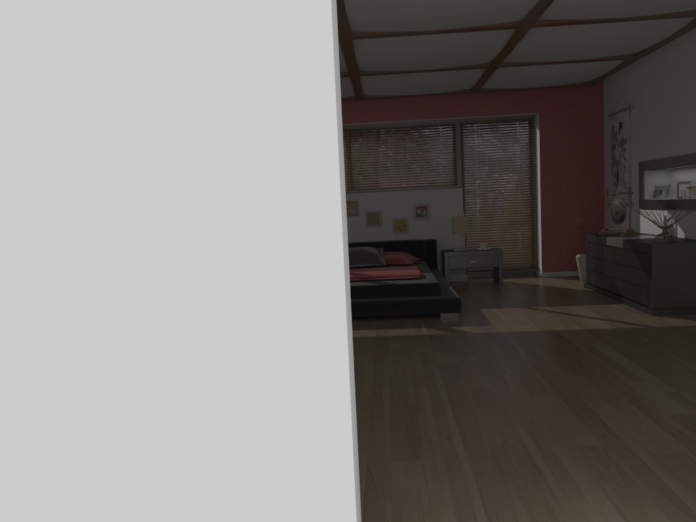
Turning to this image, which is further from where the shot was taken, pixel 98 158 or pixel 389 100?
pixel 389 100

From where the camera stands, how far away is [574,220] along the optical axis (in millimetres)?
7743

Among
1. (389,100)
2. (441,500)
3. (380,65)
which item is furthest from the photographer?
(389,100)

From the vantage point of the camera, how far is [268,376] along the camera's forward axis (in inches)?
62.1

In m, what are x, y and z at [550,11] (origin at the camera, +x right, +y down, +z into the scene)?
(1.46, -1.80, 4.34)

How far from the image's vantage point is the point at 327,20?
1.48 meters

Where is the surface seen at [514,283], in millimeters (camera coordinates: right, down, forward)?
(2031, 278, 7368)

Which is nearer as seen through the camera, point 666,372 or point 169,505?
point 169,505

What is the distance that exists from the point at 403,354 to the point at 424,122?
447 cm

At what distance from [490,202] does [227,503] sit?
688 centimetres

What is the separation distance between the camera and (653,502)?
2.06m

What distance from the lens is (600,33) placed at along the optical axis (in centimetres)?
488

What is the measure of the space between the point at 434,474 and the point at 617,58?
511cm

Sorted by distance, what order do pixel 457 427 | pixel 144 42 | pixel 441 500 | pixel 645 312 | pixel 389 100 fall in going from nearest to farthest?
1. pixel 144 42
2. pixel 441 500
3. pixel 457 427
4. pixel 645 312
5. pixel 389 100

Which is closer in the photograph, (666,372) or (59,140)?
(59,140)

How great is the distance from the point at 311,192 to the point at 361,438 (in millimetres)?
1585

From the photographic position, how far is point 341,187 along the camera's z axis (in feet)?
5.13

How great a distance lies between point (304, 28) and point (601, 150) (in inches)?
277

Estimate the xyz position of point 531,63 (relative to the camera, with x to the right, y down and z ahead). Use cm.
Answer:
(181, -195, 596)

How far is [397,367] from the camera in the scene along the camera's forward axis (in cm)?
390

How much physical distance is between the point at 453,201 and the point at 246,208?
6416 millimetres

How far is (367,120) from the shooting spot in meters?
7.78

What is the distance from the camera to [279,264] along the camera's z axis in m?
1.55
